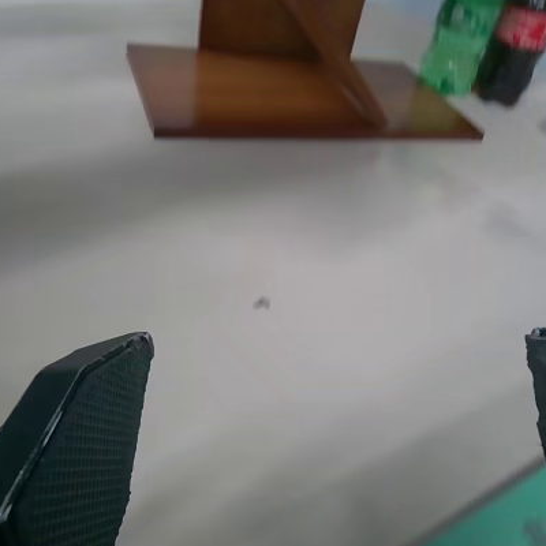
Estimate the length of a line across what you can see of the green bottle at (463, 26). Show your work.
True size ≈ 5.4 cm
Edges: (437, 18), (490, 35)
Size in the image = √((490 − 437)² + (35 − 18)²) = 56 px
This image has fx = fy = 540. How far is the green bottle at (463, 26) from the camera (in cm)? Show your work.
Distance from the camera = focal length × true size ÷ size in the image = 540 × 5.4 ÷ 56 = 52.1 cm
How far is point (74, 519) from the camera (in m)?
0.068
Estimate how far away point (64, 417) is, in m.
0.067
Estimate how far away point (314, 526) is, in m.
0.193
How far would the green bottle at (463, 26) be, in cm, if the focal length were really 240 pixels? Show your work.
Distance from the camera = focal length × true size ÷ size in the image = 240 × 5.4 ÷ 56 = 23.1 cm
